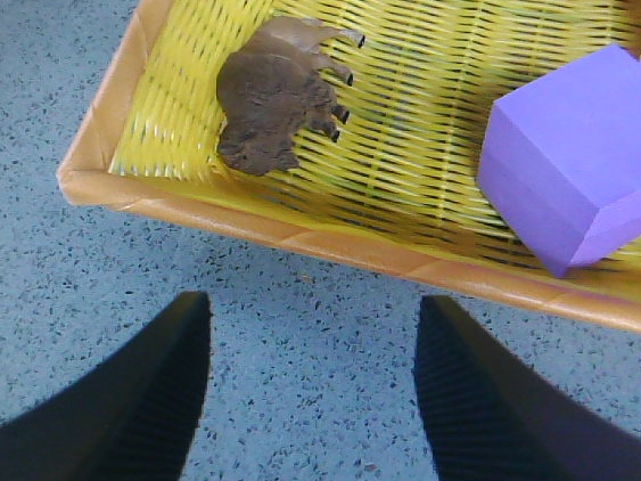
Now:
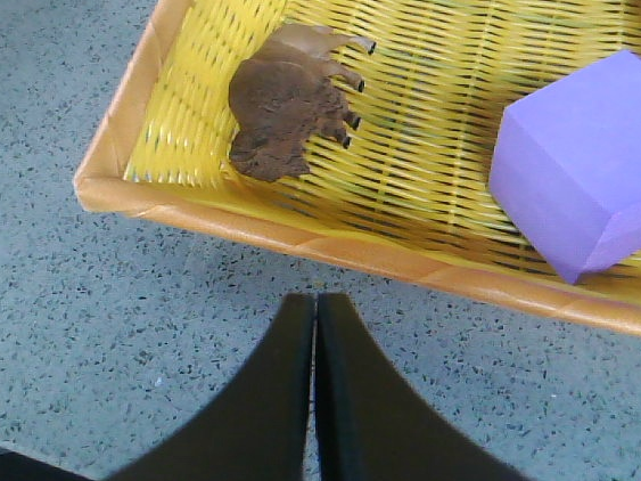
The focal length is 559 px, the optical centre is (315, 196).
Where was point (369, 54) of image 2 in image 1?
[358, 47]
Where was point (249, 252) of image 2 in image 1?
[238, 246]
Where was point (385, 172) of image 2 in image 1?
[374, 166]
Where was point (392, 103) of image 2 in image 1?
[381, 96]
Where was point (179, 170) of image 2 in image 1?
[166, 163]
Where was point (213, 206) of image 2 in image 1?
[200, 200]
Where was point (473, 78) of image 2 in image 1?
[462, 72]
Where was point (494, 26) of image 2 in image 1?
[484, 20]
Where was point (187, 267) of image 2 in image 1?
[174, 261]
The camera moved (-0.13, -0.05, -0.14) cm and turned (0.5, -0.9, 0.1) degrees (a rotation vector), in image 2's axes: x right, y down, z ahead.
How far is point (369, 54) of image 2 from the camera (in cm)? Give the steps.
In image 1: (358, 47)
Lens distortion: small
Corrected for the turn = (358, 47) rotated by (-0.5, 0.9, -0.1) degrees = (366, 52)
Parallax in x = 366 - 369 = -3 px, too small to triangulate
Depth ≈ 30.1 cm
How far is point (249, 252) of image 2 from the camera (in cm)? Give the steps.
In image 1: (238, 246)
Lens distortion: small
Corrected for the turn = (238, 246) rotated by (-0.5, 0.9, -0.1) degrees = (247, 251)
Parallax in x = 247 - 249 = -2 px, too small to triangulate
Depth ≈ 27.0 cm
